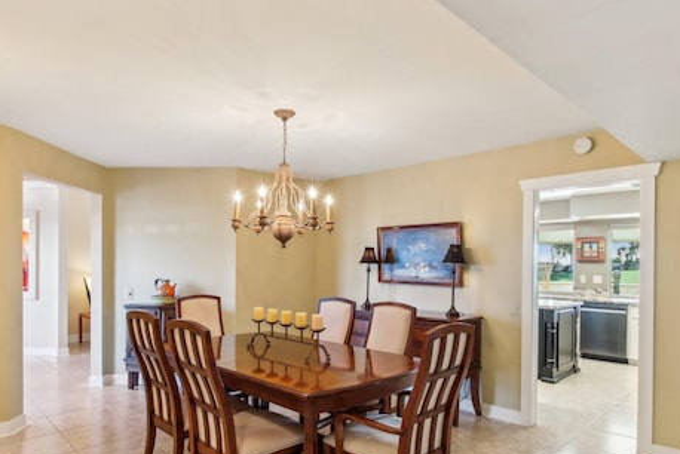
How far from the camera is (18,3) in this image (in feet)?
6.34

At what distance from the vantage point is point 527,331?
3909mm

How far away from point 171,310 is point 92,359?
1207 mm

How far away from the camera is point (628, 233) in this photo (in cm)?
689

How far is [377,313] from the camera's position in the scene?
3.55m

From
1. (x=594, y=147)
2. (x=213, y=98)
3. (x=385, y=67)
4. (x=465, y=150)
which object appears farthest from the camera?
(x=465, y=150)

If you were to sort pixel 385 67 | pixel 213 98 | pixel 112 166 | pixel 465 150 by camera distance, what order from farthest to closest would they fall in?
pixel 112 166, pixel 465 150, pixel 213 98, pixel 385 67

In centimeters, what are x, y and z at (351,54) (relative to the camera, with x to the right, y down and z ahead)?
(6, -89, 236)

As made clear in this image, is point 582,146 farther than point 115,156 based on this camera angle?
No

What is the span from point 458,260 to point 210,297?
236cm

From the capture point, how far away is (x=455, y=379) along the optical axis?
7.58ft

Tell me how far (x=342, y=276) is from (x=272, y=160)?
1.70m

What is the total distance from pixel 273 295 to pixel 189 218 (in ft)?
4.44

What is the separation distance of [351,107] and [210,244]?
274cm

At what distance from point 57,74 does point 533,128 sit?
11.0 feet

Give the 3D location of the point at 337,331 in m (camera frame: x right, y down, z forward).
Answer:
(-0.02, 0.92, 3.81)

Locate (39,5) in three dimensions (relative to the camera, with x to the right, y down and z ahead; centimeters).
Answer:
(-129, -94, 194)

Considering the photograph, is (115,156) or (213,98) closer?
(213,98)

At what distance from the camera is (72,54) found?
2.38 meters

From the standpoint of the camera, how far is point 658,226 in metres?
3.33

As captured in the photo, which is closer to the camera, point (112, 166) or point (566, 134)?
point (566, 134)

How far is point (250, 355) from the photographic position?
3047 millimetres

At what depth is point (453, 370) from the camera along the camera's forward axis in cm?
226
